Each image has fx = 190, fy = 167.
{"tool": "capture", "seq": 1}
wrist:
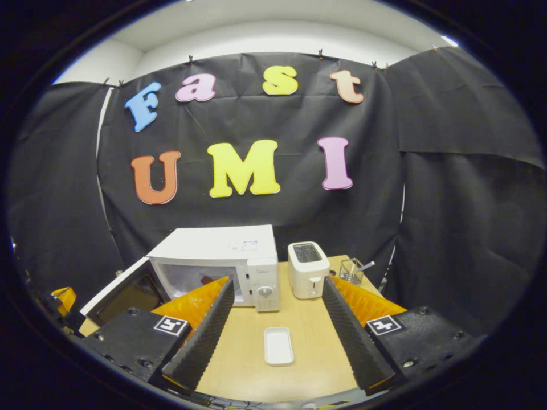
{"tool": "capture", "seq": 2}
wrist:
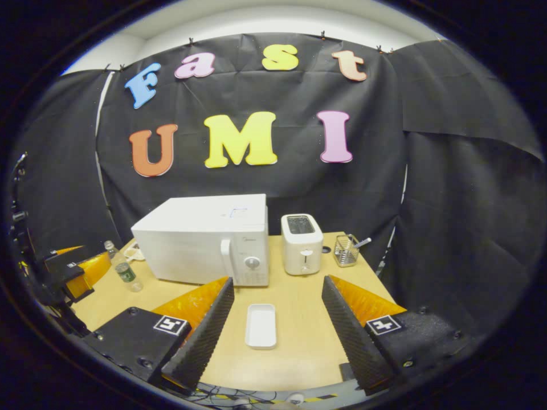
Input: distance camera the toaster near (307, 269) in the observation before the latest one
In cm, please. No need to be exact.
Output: Roughly 58cm
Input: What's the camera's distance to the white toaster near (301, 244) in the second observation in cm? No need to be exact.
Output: Roughly 57cm
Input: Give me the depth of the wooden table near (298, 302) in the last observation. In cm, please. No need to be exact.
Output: Roughly 48cm
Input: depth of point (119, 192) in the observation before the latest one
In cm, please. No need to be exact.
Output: Roughly 82cm
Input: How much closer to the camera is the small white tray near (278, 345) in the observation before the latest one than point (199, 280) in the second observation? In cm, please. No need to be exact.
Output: 16cm
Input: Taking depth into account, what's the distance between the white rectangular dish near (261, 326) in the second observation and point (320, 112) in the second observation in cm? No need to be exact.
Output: Roughly 103cm
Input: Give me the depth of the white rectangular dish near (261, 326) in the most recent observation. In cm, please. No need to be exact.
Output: Roughly 38cm
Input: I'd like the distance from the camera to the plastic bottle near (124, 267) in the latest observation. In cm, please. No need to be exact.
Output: Roughly 39cm
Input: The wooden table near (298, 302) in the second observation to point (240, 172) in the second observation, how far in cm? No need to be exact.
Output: Roughly 73cm
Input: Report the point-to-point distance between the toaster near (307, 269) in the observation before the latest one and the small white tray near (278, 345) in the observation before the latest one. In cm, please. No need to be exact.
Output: Roughly 31cm
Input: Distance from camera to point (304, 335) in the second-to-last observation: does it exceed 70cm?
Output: No
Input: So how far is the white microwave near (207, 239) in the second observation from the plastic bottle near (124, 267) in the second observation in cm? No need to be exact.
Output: Roughly 32cm
